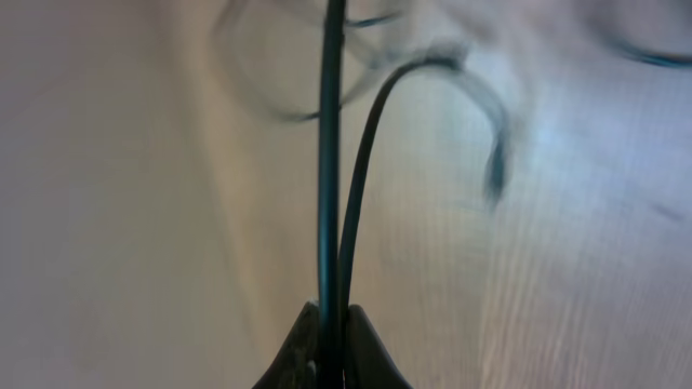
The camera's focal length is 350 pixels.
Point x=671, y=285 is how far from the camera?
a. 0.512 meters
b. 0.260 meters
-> b.
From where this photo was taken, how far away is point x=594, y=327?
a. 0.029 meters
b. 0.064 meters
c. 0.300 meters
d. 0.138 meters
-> c.
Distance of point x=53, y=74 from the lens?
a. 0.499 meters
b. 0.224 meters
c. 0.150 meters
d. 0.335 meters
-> d.
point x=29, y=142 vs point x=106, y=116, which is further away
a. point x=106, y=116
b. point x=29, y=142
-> a.
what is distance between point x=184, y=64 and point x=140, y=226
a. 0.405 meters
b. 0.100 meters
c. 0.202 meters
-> c.
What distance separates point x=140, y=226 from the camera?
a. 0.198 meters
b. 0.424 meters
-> b.
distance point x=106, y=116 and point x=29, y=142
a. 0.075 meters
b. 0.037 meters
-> a.
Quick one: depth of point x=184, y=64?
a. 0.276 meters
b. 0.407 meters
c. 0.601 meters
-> b.
